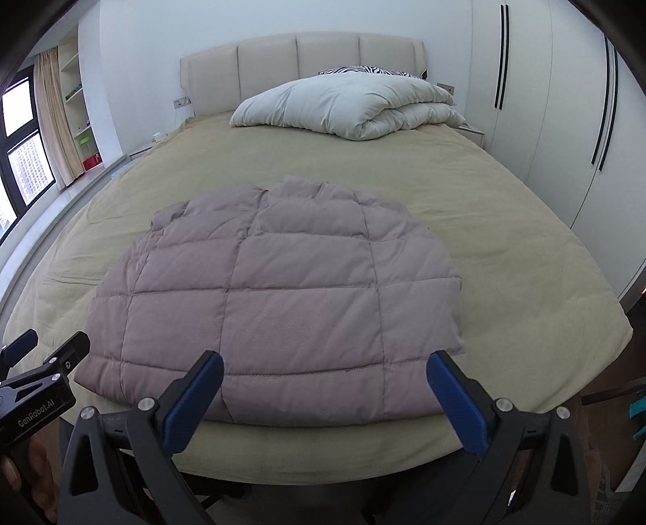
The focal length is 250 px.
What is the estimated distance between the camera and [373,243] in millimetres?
283

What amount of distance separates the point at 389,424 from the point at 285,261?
195mm

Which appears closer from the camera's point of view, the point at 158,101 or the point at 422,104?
the point at 422,104

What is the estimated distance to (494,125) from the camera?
126.5cm

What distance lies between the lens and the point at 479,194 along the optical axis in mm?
512

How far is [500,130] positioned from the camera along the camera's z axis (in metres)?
1.218

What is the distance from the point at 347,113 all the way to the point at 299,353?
83.3cm

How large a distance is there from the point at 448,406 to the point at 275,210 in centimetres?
27.5

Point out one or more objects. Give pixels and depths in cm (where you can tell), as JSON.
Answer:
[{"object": "padded headboard", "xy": [299, 65]}, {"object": "zebra-print pillow", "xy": [364, 70]}, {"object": "folded white duvet", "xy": [347, 107], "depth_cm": 71.4}]

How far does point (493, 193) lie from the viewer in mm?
522

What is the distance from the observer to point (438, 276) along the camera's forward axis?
24.8 cm

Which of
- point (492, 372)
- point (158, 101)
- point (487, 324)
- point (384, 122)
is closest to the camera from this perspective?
point (492, 372)

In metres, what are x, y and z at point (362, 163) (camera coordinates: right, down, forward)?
(0.108, -0.324, 0.630)

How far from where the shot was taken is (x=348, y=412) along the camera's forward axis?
18.9cm

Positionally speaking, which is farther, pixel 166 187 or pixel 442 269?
pixel 166 187

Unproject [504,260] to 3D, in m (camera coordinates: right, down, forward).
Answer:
(0.318, -0.034, 0.352)

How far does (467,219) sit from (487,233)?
0.052 m

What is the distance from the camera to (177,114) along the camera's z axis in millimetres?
1565
